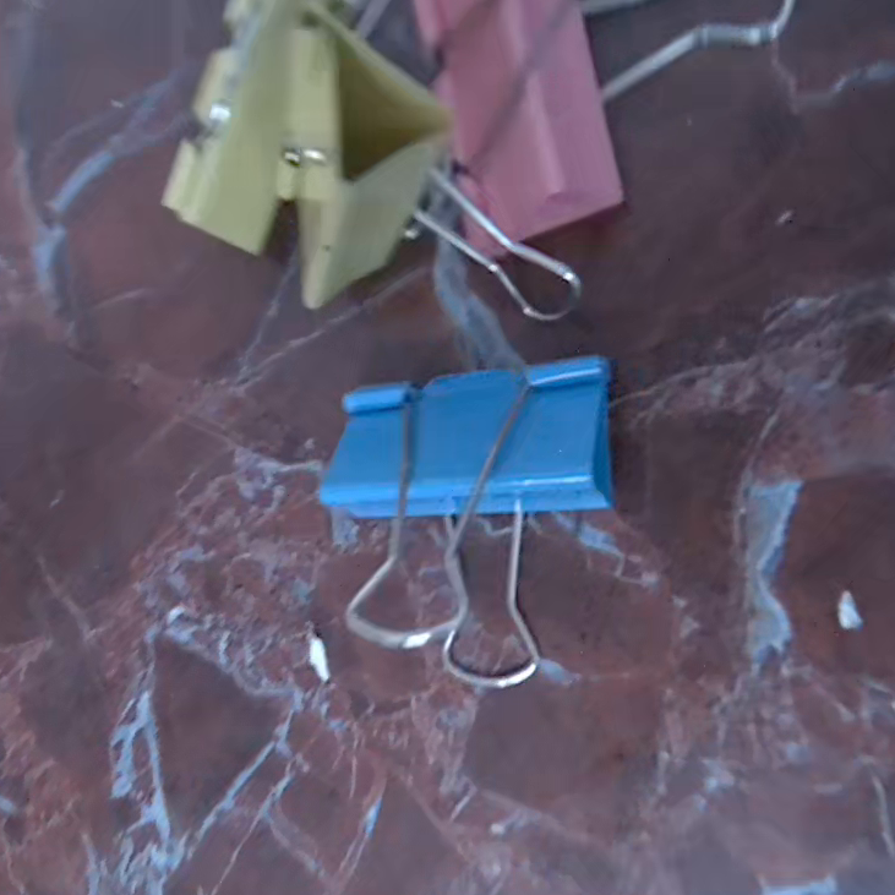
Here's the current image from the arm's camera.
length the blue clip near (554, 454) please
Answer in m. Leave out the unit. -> 0.051
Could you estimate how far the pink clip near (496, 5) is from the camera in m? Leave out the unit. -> 0.135
